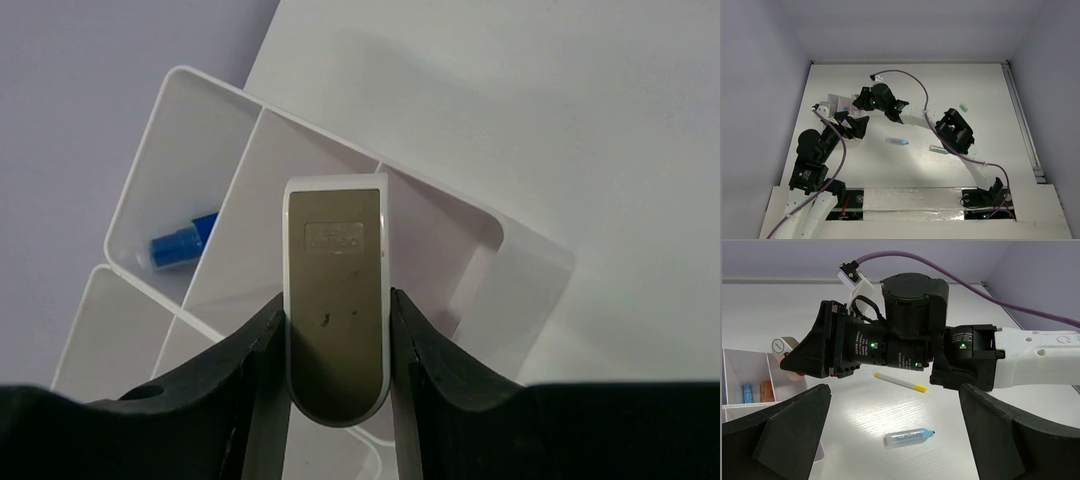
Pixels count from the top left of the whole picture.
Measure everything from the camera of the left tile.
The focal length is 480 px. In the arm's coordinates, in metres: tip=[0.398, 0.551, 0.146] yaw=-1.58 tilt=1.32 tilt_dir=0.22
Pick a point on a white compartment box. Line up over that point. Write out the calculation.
White compartment box: pixel (257, 131)
Where the gripper would land: (500, 338)
Gap right in the picture ≈ -0.038 m
Gap up in the picture ≈ 0.074 m
Picture right, in the arm's axes = (cos(yaw), sin(yaw)) = (cos(-1.58), sin(-1.58)) = (-0.009, -1.000)
Picture up, in the arm's axes = (-sin(yaw), cos(yaw)) = (1.000, -0.009)
Move = gap right * picture right + gap up * picture up = -0.038 * (-0.009, -1.000) + 0.074 * (1.000, -0.009) = (0.074, 0.037) m
New position = tip + move = (0.398, 0.551) + (0.074, 0.037) = (0.472, 0.588) m
Length of the move = sqrt(0.074^2 + 0.037^2) = 0.083 m
Already lined up (within 0.02 m)? 0.083 >= 0.02, so no
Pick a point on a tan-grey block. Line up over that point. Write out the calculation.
Tan-grey block: pixel (336, 297)
Where the gripper would land: (500, 338)
Gap right in the picture ≈ 0.019 m (measured parallel to the ground, though from here the point appears left of the landing spot)
Gap up in the picture ≈ -0.006 m (measured parallel to the ground, though from here the point appears above the landing spot)
Picture right, in the arm's axes = (cos(yaw), sin(yaw)) = (cos(-1.58), sin(-1.58)) = (-0.009, -1.000)
Picture up, in the arm's axes = (-sin(yaw), cos(yaw)) = (1.000, -0.009)
Move = gap right * picture right + gap up * picture up = 0.019 * (-0.009, -1.000) + (-0.006) * (1.000, -0.009) = (-0.006, -0.019) m
New position = tip + move = (0.398, 0.551) + (-0.006, -0.019) = (0.392, 0.532) m
Length of the move = sqrt((-0.006)^2 + (-0.019)^2) = 0.01992 m
Already lined up (within 0.02 m)? 0.01992 < 0.02, so yes
